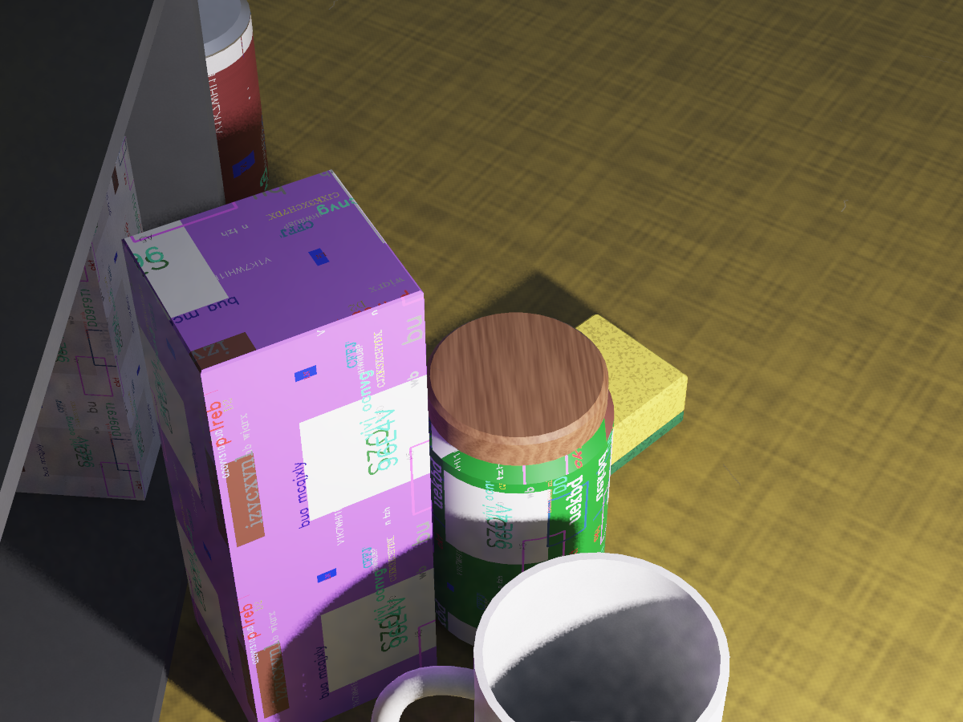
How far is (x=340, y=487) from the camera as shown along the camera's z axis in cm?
61.8

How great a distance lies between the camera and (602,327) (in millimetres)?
820

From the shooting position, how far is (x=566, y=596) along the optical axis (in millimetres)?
644

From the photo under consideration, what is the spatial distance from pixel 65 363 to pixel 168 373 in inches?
5.17

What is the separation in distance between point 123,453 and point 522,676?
20.1 centimetres

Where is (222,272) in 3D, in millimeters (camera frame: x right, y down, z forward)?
(-83, -29, 580)

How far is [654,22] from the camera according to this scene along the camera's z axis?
103.7cm

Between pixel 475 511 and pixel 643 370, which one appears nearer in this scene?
pixel 475 511

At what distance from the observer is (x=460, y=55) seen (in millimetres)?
1015

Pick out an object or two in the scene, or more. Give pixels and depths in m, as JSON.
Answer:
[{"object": "jar", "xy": [514, 456], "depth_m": 0.642}]

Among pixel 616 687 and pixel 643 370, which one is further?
pixel 643 370

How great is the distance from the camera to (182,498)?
66.4 centimetres

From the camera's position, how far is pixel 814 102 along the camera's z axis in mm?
984

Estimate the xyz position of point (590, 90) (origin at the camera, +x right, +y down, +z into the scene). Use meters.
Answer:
(0.060, -0.149, 0.993)

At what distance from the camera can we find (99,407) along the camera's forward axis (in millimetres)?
732

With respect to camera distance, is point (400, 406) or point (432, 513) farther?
point (432, 513)

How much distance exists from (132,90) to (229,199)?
0.27m

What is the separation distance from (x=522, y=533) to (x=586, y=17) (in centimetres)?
45.8
